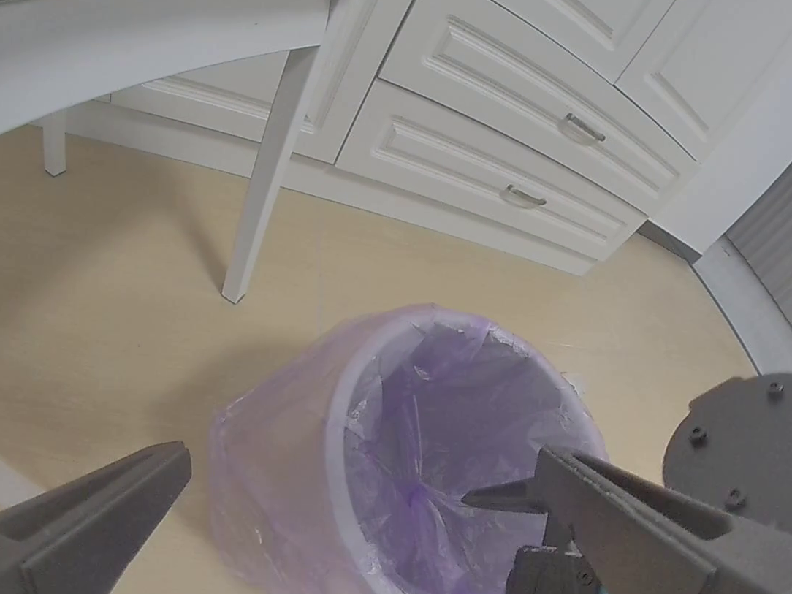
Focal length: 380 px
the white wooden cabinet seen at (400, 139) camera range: 25.2 inches
